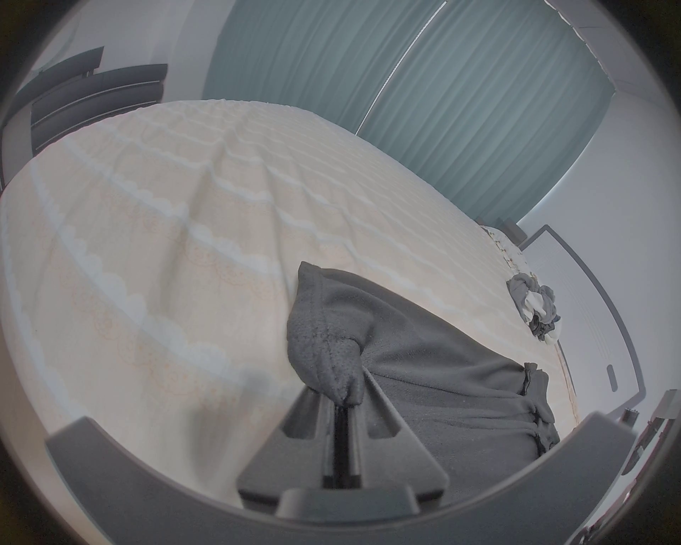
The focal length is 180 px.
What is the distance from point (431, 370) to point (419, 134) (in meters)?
1.63

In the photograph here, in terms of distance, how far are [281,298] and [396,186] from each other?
1.676 feet

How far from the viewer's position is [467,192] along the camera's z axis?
4.414 feet

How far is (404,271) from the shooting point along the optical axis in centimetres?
22.8

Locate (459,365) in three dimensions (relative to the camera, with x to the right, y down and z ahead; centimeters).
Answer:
(12.9, 10.1, 16.5)

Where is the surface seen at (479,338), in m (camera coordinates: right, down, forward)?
(0.207, 0.097, 0.225)

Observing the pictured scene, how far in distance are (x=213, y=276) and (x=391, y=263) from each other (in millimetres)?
188

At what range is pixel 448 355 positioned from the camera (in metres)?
0.16

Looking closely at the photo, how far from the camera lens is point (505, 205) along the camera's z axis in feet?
4.29

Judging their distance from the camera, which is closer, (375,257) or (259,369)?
(259,369)

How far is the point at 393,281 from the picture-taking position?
0.20m

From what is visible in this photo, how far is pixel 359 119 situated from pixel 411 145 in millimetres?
461

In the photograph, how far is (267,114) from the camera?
0.46 metres

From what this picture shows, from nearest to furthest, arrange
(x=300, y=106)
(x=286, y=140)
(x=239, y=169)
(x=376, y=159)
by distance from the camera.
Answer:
(x=239, y=169) < (x=286, y=140) < (x=376, y=159) < (x=300, y=106)

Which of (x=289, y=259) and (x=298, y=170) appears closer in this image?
(x=289, y=259)

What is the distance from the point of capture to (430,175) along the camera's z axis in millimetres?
1342

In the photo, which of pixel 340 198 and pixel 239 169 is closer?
pixel 239 169

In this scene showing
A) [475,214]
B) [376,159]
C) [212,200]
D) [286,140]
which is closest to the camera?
[212,200]

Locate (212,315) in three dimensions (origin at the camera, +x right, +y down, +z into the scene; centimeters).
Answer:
(-7.5, 2.5, 9.4)

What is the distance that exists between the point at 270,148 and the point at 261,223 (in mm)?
216

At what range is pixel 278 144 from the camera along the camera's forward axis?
0.992 ft

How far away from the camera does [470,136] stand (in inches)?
40.90

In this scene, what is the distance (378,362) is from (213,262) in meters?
0.14
